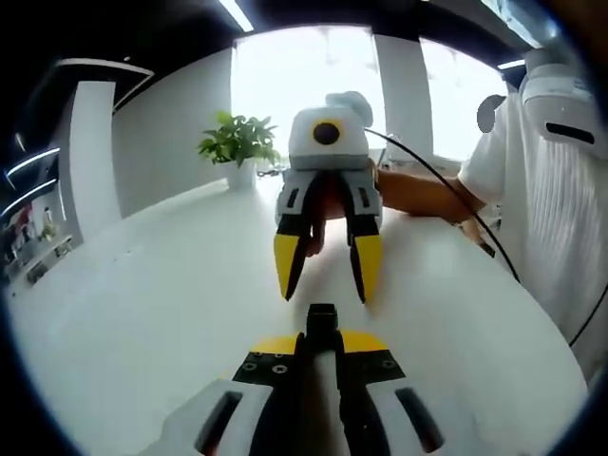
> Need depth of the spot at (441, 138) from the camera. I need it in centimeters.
From where the picture was taken, the spot at (441, 138) is about 180.4 centimeters away.
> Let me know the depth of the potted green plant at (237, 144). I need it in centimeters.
The z-distance from the camera to the potted green plant at (237, 144) is 68.8 centimeters.
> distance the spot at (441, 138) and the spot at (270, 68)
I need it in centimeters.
The 3D distance between the spot at (441, 138) and the spot at (270, 68) comes to 211.9 centimeters.
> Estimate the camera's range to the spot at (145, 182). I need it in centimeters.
Relative to the camera, the spot at (145, 182) sits at a depth of 207.3 centimeters.
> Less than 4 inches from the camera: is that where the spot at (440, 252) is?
nope
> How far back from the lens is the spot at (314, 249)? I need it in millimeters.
From where the picture was taken, the spot at (314, 249) is about 208 millimeters away.
